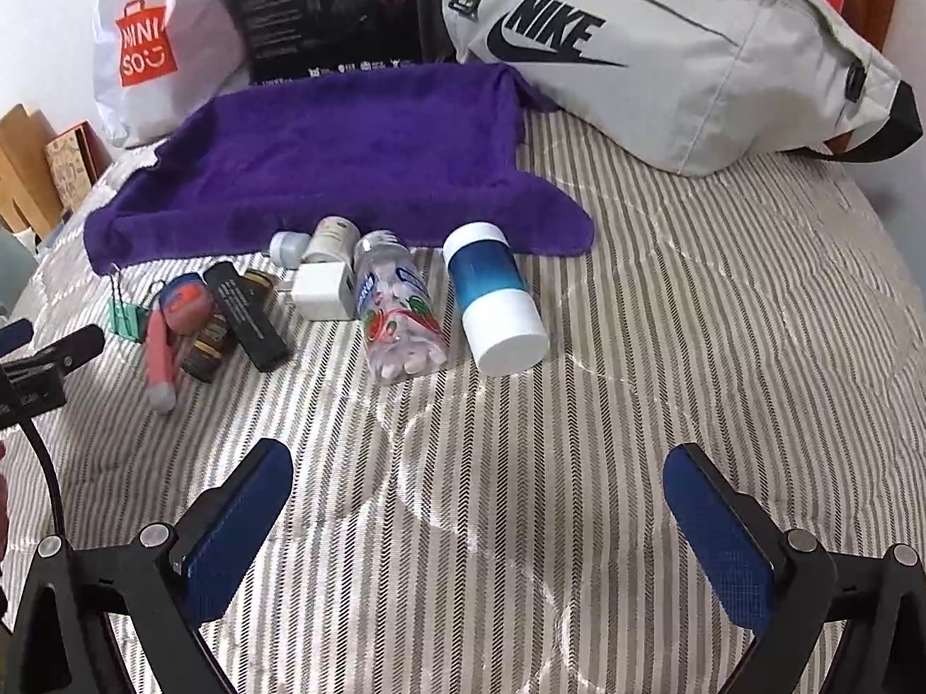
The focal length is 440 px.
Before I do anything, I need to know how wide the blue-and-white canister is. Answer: 3.2 cm.
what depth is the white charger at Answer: 21.9 cm.
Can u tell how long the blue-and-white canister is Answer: 8.1 cm.
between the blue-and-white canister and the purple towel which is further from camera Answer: The purple towel.
